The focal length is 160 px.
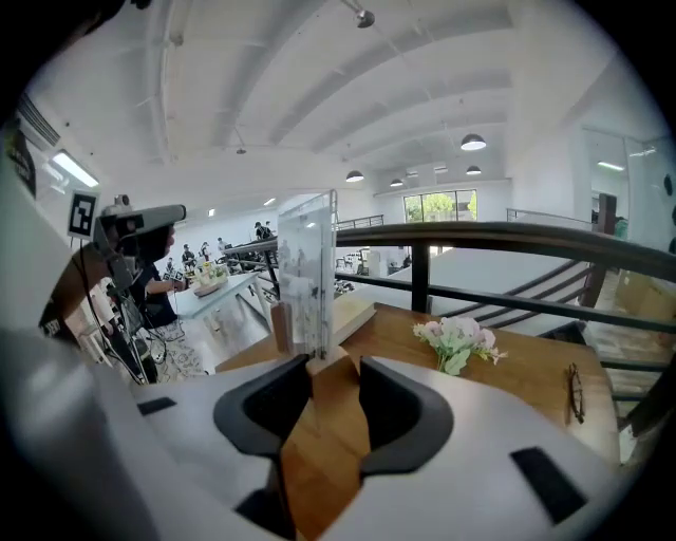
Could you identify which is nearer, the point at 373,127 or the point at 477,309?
the point at 477,309

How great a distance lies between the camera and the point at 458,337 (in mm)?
294

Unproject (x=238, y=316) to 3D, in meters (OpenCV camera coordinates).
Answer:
(-1.634, 0.678, 2.319)

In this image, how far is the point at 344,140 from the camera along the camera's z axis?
387.1 centimetres

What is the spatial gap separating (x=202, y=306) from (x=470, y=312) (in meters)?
2.573

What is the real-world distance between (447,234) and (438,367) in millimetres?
355

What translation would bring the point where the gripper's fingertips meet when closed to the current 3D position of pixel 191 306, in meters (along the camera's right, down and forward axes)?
(-1.080, 0.184, 0.820)

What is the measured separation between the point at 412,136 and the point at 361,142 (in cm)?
154.6

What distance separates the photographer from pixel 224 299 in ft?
3.498

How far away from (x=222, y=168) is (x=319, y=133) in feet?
8.969

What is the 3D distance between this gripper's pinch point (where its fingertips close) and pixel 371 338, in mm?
377

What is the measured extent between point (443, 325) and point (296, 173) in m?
5.264

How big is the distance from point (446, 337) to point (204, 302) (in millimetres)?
1395

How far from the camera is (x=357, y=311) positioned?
1.679 feet

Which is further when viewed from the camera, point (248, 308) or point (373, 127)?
point (373, 127)

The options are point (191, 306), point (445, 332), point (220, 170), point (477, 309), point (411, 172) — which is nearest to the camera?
point (445, 332)

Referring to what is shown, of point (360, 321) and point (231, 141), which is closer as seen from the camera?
point (360, 321)

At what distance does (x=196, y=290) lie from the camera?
1.097 meters

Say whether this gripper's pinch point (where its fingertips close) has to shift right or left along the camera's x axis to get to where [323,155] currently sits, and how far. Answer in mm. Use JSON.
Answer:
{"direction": "left", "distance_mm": 466}

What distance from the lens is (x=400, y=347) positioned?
388 millimetres

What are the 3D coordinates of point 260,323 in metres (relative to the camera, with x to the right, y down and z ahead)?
(-1.049, 0.659, 1.979)

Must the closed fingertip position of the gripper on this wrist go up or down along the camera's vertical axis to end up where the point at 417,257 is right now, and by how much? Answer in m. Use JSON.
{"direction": "up", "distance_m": 0.113}

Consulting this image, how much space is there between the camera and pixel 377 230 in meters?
0.565

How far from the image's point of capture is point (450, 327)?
0.315 meters

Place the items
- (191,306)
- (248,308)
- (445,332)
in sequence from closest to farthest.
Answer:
1. (445,332)
2. (191,306)
3. (248,308)

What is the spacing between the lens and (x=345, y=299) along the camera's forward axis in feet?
1.980

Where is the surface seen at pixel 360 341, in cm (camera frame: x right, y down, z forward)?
(6.5, 19.4, 44.0)
